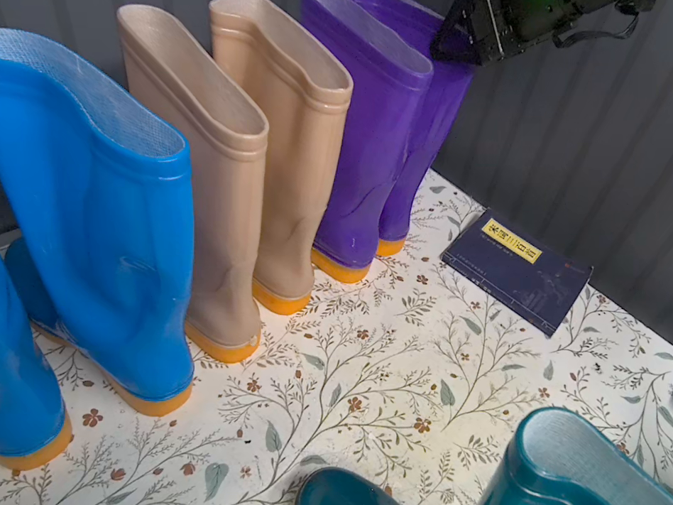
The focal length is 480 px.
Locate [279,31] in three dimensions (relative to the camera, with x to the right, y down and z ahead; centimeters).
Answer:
(-4.2, -16.7, 42.9)

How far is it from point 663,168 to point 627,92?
0.349 ft

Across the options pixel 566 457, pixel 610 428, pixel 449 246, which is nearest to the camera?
pixel 566 457

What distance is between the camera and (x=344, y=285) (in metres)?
0.613

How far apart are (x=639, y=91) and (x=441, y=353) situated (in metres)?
0.412

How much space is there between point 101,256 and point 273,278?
20.0 centimetres

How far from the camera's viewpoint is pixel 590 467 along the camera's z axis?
0.578ft

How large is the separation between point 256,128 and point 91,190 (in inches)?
4.28

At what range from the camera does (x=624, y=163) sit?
0.641 m

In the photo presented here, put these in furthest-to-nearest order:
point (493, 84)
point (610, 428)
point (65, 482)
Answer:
point (493, 84) → point (610, 428) → point (65, 482)

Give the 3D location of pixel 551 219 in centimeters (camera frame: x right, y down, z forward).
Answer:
(35.8, -5.0, 75.7)

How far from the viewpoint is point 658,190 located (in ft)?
2.026

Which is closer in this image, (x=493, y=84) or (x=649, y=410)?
(x=649, y=410)

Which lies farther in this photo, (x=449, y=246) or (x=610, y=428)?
(x=449, y=246)

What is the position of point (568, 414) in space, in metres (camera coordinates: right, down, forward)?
(0.101, 0.066, 0.189)

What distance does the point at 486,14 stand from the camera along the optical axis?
1.357 feet

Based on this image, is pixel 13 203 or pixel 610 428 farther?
pixel 610 428

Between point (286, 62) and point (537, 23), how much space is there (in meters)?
0.208

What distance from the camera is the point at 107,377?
18.92 inches

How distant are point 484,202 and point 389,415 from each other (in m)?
0.484

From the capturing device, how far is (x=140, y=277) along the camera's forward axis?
359 mm

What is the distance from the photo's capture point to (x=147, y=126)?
1.009ft

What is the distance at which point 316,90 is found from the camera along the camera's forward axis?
0.385 meters
